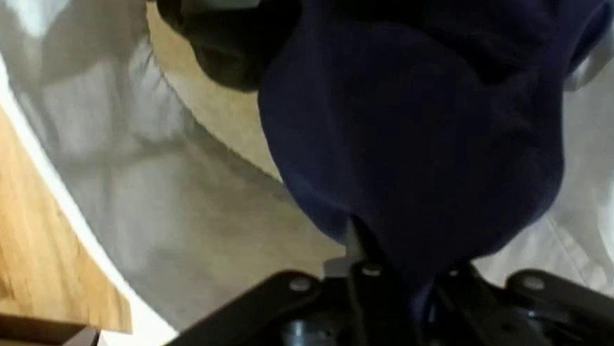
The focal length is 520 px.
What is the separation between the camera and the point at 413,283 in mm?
129

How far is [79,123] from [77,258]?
125.6 cm

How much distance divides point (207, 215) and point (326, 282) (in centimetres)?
25.4

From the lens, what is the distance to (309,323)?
117 mm

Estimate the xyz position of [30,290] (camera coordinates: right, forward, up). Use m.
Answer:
(-0.794, 1.443, -0.338)

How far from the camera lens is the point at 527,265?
34.2 centimetres

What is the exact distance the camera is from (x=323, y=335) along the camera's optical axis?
12.0 cm

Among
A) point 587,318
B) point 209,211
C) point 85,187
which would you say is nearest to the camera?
point 587,318

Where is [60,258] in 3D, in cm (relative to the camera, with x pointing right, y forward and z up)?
(-67.1, 137.6, -23.2)

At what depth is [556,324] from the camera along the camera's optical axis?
0.377 ft

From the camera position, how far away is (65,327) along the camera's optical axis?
1.667 metres

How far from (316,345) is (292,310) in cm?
1.4

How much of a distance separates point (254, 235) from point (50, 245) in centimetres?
116.1

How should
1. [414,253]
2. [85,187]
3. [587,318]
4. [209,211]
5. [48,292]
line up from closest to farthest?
[587,318], [414,253], [85,187], [209,211], [48,292]

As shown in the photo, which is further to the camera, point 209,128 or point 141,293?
point 209,128

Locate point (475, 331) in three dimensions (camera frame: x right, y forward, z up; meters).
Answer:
(0.033, 0.100, -0.031)

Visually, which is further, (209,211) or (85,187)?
(209,211)

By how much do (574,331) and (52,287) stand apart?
1601 mm

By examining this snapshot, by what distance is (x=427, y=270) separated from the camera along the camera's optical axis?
131mm

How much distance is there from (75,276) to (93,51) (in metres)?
1.321

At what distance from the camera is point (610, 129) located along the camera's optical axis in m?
0.304

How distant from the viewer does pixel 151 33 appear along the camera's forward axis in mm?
401
